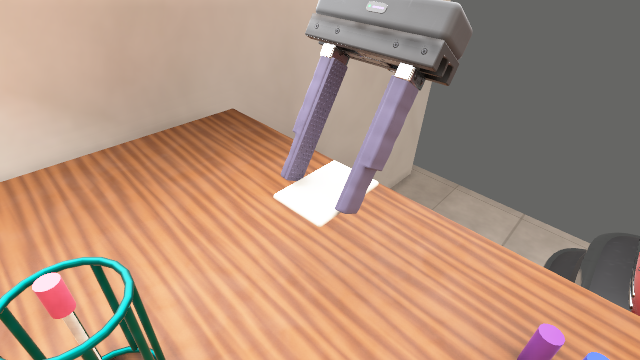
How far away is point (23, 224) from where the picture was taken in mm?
441

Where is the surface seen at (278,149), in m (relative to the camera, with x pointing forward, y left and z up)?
(0.625, 0.075, 0.055)

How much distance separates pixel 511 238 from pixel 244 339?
159.1 cm

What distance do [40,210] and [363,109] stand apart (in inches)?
42.69

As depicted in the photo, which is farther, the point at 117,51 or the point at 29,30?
the point at 117,51

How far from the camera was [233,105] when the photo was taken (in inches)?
34.85

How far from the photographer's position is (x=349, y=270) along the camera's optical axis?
40.3 cm

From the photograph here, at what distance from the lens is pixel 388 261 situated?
417mm

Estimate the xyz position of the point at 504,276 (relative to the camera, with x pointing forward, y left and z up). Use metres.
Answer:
(0.405, -0.216, -0.113)

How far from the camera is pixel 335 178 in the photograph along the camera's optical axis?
13.63 inches

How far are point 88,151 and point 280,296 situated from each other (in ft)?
1.785

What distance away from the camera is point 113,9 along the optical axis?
60.9cm

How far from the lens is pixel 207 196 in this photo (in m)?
0.504

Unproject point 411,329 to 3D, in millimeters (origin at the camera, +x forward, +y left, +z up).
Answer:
(344, -91, -149)

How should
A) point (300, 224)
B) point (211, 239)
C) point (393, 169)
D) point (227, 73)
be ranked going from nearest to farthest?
point (211, 239), point (300, 224), point (227, 73), point (393, 169)

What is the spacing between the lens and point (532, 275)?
0.408 m

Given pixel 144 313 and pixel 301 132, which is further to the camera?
pixel 301 132

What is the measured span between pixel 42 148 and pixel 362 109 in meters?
1.004

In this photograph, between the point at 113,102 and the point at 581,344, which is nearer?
the point at 581,344

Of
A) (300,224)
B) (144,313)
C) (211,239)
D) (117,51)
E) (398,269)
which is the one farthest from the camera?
(117,51)

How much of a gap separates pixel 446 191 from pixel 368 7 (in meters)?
1.738

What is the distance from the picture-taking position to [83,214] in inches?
18.17

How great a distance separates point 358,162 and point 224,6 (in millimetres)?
643
